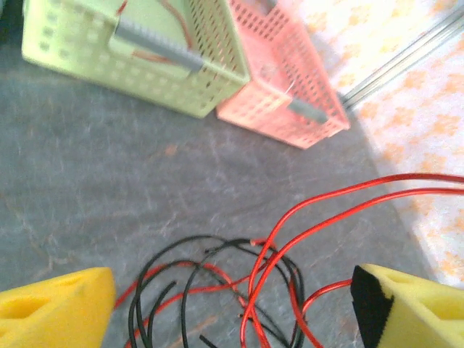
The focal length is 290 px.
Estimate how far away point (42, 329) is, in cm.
6.2
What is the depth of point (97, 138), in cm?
25.6
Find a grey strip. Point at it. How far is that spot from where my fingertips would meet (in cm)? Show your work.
Where the fingertips would meet: pixel (232, 280), depth ~ 9.4 cm
Grey strip: pixel (129, 30), depth ~ 22.6 cm
Ahead = object depth - fingertip depth = 22.6 - 9.4 = 13.2 cm
Right of the fingertips ~ -8.0 cm
Down from the fingertips ~ -15.0 cm
Straight-line distance = sqrt(ahead**2 + right**2 + down**2) = sqrt(13.2**2 + (-8.0)**2 + (-15.0)**2) = 21.5 cm
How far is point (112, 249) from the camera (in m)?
0.218
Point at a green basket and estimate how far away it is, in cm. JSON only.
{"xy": [83, 39], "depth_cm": 23.5}
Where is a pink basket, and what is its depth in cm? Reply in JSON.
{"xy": [286, 67], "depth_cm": 57.2}
